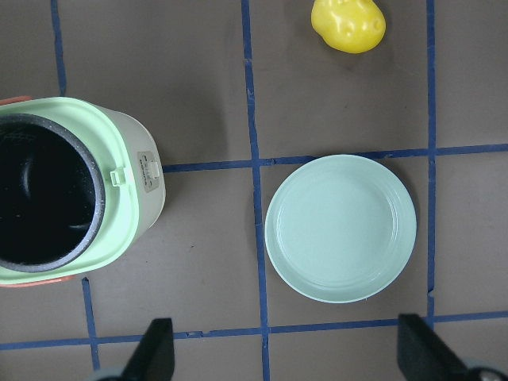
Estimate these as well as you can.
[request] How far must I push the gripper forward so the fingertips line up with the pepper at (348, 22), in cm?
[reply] Roughly 29.2 cm.
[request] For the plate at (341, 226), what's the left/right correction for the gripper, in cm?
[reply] 10.4 cm to the right.
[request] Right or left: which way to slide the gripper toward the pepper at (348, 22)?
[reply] Right.
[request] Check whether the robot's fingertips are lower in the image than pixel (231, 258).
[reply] Yes.
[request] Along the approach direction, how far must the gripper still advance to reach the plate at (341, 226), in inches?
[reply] Roughly 13.4 in.
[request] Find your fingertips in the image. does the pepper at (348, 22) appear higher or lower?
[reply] Higher.
